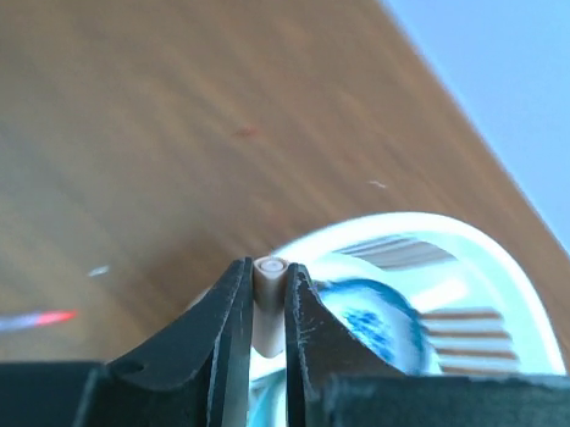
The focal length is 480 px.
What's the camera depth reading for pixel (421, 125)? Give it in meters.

0.615

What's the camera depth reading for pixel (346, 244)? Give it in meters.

0.321

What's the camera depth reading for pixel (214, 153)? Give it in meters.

0.456

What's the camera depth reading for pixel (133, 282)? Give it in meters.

0.402

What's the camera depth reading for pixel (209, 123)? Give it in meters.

0.457

